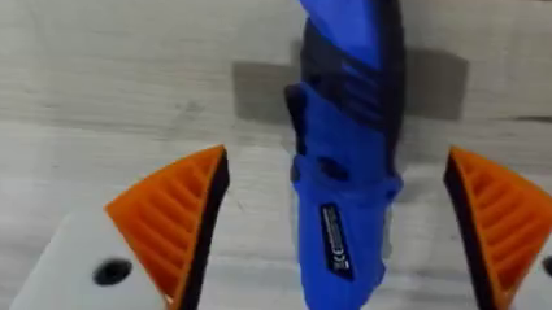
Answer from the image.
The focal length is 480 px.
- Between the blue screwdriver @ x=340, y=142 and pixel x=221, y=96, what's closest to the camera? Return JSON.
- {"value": "blue screwdriver @ x=340, y=142"}
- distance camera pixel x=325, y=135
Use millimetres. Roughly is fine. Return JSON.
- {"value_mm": 217}
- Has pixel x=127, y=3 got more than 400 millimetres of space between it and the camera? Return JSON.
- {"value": false}
